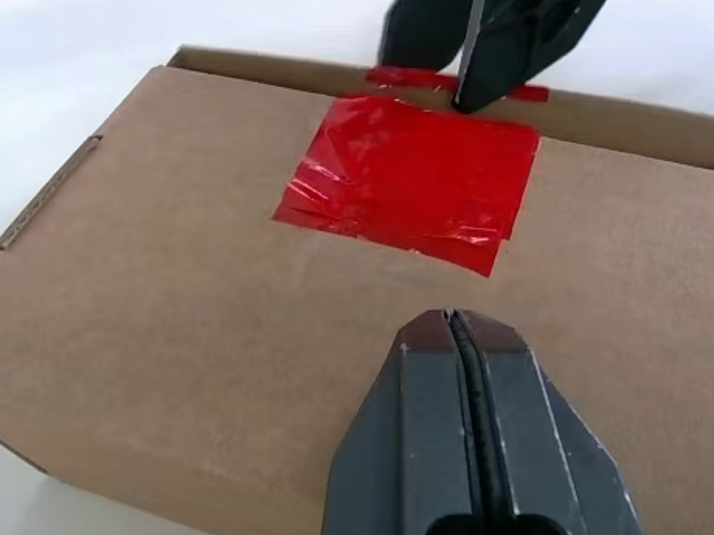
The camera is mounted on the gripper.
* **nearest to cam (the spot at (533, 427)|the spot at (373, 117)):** spot at (533, 427)
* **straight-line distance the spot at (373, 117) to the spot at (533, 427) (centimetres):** 9
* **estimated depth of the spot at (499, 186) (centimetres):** 12
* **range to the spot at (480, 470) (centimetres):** 6
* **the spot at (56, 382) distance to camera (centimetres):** 10
